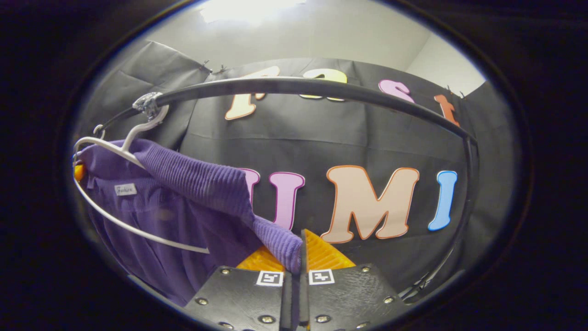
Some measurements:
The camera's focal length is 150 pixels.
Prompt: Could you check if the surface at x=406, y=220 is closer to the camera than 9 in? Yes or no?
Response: no

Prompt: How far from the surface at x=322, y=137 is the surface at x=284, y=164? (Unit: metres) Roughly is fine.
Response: The distance is about 0.17 m.

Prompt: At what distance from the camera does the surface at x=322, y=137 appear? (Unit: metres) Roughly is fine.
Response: The surface at x=322, y=137 sits about 0.49 m away.

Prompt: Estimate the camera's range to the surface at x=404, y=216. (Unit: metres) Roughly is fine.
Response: Approximately 0.40 m.

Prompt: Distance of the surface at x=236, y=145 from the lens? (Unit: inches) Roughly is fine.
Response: About 22 in from the camera.

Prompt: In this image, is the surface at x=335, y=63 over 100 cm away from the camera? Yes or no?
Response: no

